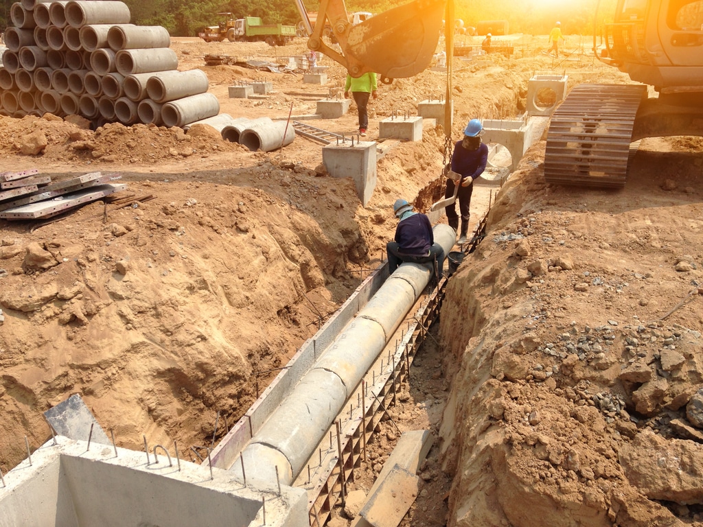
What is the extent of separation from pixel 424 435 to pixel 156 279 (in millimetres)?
3524

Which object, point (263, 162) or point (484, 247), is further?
point (263, 162)

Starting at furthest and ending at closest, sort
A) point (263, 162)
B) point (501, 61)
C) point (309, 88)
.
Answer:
1. point (501, 61)
2. point (309, 88)
3. point (263, 162)

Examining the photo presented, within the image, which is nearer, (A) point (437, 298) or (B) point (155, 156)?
(A) point (437, 298)

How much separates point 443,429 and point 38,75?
12289mm

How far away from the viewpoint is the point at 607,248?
6.28 meters

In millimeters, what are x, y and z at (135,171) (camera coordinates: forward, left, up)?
(9773, 3691, 1567)

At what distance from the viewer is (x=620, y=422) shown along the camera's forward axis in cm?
417

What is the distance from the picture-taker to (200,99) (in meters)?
13.0

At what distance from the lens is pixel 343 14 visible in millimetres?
9328

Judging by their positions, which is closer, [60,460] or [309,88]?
[60,460]

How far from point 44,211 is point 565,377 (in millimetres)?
6139

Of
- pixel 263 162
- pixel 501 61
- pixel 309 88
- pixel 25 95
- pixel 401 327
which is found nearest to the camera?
pixel 401 327

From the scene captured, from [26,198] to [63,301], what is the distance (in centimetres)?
190

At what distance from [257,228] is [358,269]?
90.9 inches

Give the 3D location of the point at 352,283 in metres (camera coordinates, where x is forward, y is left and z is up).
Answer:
(9.77, -0.02, -0.33)

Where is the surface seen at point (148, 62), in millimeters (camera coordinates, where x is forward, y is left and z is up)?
(12469, 4424, 4379)

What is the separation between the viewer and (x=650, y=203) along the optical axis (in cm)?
732

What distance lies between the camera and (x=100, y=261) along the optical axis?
21.6ft

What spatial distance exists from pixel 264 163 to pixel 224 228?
2647 millimetres

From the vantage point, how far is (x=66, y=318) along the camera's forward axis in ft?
19.9

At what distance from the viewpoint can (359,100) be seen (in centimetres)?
1319

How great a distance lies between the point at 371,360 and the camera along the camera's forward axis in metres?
7.18
